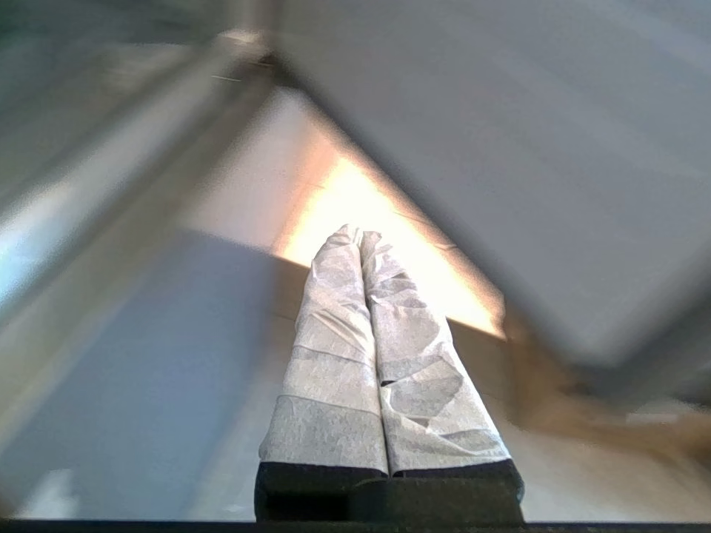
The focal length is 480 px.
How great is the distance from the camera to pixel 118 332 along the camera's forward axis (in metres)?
0.460

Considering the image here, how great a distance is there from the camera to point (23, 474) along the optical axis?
0.347 metres

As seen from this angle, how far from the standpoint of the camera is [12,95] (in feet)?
1.211

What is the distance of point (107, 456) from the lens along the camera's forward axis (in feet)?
1.582

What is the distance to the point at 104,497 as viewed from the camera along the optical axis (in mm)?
488

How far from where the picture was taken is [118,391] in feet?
1.585
